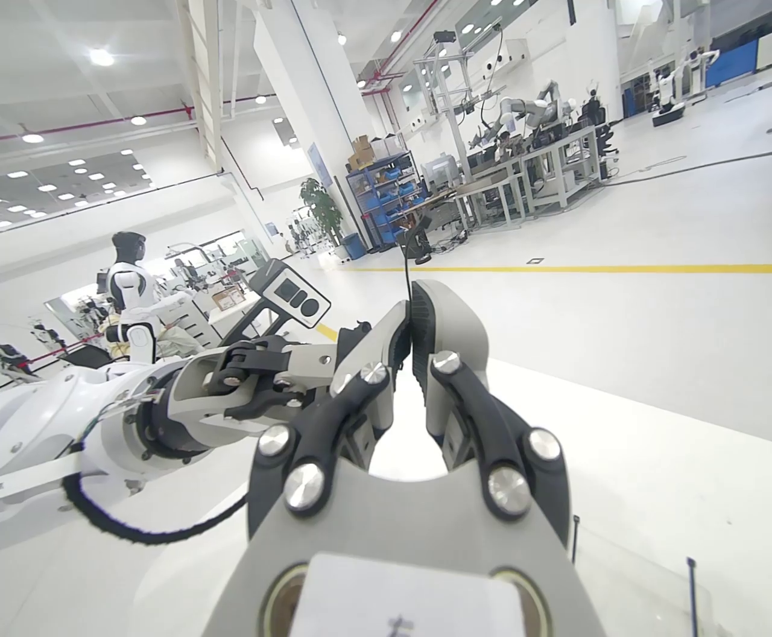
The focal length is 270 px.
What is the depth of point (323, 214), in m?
5.248
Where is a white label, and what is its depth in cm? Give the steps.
Location: (350, 596)
Edges: (301, 595), (518, 595)
Apparent span = 518 - 301 = 217 px
Physical span ≈ 3.5 cm
Distance from the camera = focal length * physical span / apparent span = 270 * 3.5 / 217 = 4.4 cm
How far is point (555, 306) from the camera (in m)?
1.741
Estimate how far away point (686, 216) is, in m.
2.068
